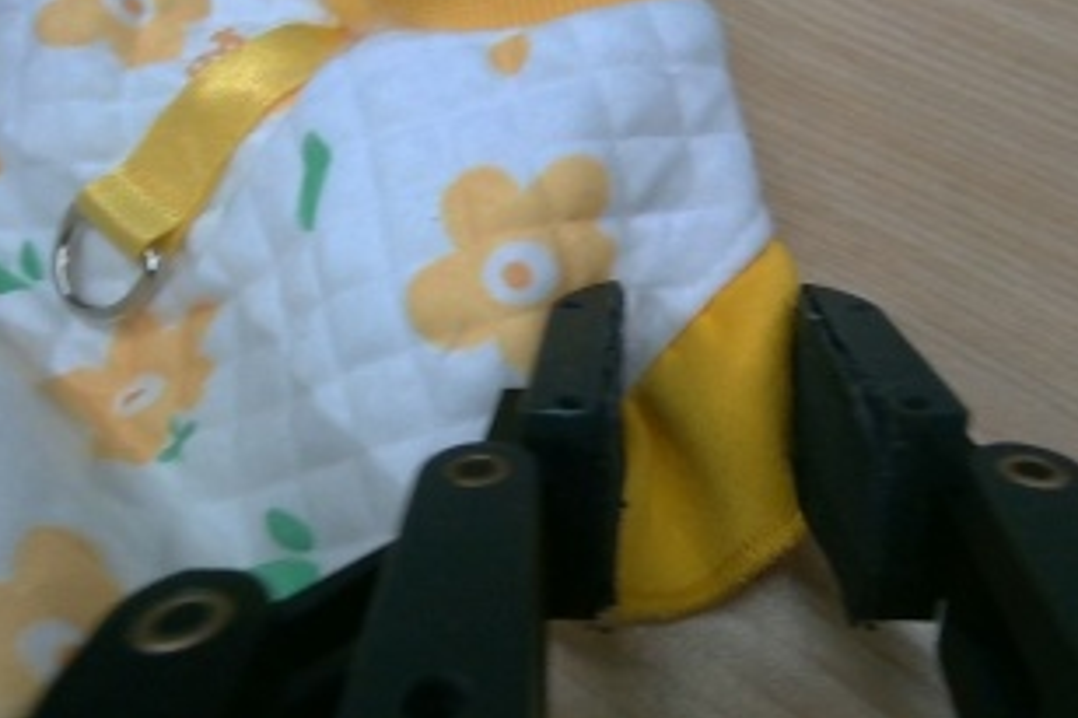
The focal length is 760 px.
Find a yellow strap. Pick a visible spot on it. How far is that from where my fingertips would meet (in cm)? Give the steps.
Where the fingertips would meet: at (703, 345), depth ≈ 11.2 cm
Yellow strap: at (141, 204), depth ≈ 10.6 cm
Forward = object depth − fingertip depth = 10.6 − 11.2 = -0.6 cm
Right of the fingertips ≈ -7.9 cm
Down from the fingertips ≈ -2.0 cm
Distance = √(forward² + right² + down²) = √((-0.6)² + (-7.9)² + (-2.0)²) = 8.2 cm
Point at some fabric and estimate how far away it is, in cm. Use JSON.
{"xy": [502, 162], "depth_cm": 9.0}
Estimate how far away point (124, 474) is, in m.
0.094
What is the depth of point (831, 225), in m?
0.124
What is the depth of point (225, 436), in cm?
9.4
